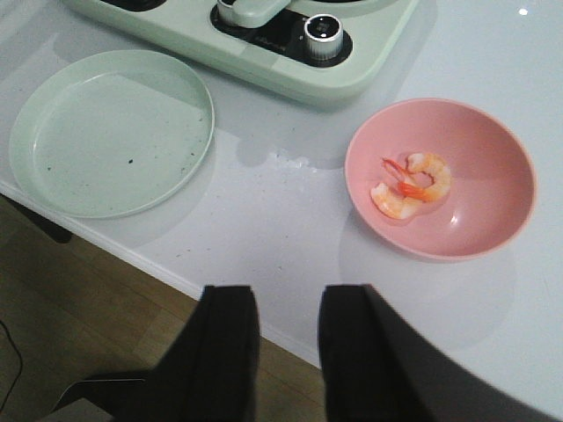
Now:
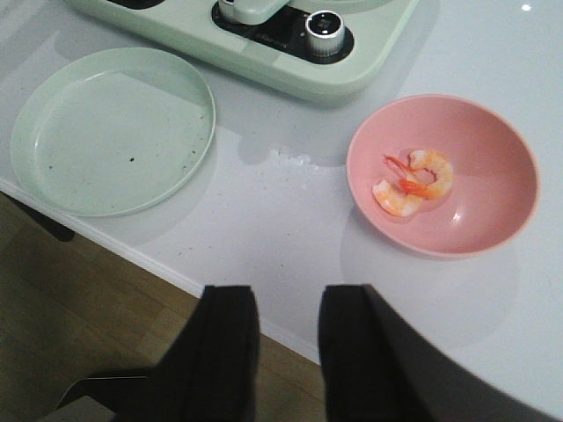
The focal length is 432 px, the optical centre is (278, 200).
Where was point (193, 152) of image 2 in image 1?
[191, 154]
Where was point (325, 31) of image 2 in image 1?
[323, 34]
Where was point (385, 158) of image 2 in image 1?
[383, 161]
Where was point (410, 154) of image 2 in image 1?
[408, 157]
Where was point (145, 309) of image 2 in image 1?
[143, 311]
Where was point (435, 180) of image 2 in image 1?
[432, 183]
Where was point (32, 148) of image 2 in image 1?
[30, 149]
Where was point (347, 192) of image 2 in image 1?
[346, 194]
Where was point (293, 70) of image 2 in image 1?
[292, 73]
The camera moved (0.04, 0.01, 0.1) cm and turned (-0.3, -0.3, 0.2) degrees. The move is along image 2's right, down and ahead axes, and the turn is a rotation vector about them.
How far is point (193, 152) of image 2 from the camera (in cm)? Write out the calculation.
In image 1: (191, 154)
Lens distortion: small
With the camera's turn undone = (191, 154) rotated by (0.3, 0.3, -0.2) degrees = (193, 152)
Parallax in x = 193 - 193 = 0 px, too small to triangulate
Depth ≈ 39.1 cm
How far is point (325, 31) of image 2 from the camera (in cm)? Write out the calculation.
In image 1: (323, 34)
Lens distortion: small
With the camera's turn undone = (323, 34) rotated by (0.3, 0.3, -0.2) degrees = (325, 31)
Parallax in x = 325 - 325 = 0 px, too small to triangulate
Depth ≈ 35.0 cm
